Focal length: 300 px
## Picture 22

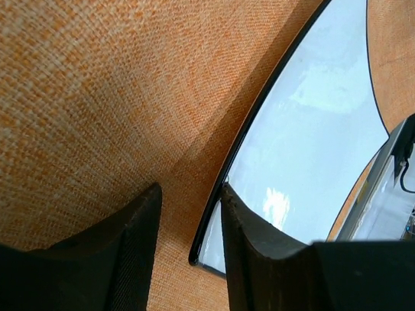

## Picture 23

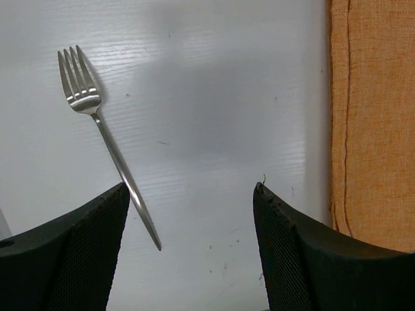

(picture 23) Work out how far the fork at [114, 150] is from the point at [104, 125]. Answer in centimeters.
About 2.6 centimeters apart.
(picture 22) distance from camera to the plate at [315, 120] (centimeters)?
The depth is 22.5 centimeters.
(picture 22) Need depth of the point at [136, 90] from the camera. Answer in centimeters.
Looks like 12.0 centimeters.
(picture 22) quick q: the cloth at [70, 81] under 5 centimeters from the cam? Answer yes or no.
no
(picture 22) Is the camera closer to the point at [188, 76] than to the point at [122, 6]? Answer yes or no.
no
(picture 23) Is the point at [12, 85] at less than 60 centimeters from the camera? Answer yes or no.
yes
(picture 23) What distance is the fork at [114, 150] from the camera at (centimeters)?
I'd say 28.7 centimeters.
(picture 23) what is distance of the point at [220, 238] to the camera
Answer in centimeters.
Depth: 34.0 centimeters.
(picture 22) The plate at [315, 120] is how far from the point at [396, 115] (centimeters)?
Estimated: 23.7 centimeters.
